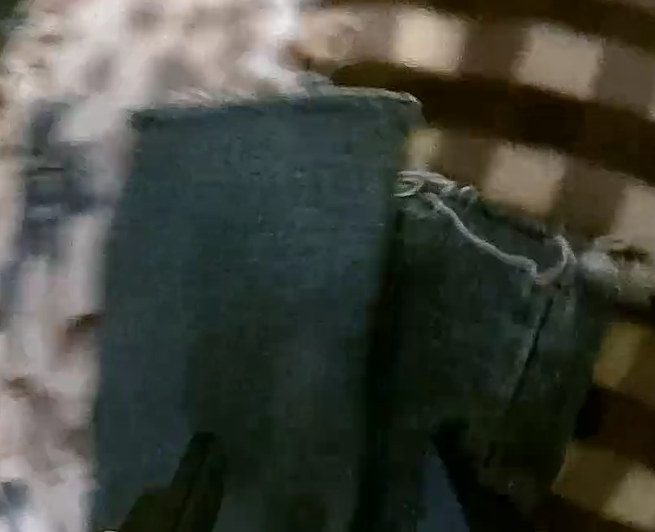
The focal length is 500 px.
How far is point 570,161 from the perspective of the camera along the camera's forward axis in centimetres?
12.0

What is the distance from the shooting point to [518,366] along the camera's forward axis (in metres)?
0.12

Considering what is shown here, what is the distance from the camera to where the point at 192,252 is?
0.571 ft

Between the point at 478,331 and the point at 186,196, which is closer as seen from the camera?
the point at 478,331

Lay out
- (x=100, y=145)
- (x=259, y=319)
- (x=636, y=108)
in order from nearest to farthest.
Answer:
(x=636, y=108)
(x=259, y=319)
(x=100, y=145)

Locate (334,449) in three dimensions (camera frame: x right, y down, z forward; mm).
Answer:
(2, 56, 143)

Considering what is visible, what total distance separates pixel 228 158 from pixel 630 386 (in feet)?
0.49

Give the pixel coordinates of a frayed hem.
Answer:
(489, 245)

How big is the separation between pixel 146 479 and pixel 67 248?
0.424ft

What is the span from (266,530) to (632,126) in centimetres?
17.2

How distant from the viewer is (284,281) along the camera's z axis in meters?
0.15

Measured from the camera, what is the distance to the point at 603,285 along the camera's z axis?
0.11 m

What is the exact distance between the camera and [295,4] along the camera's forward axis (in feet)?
0.56

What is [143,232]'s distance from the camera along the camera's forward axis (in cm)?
18.9

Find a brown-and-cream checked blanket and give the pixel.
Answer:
(612, 88)

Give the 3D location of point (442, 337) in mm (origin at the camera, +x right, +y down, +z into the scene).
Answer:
(32, 19, 132)

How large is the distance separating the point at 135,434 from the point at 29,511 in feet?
0.59

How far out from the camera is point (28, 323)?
0.26 m

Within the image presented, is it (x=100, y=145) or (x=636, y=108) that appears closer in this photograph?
(x=636, y=108)
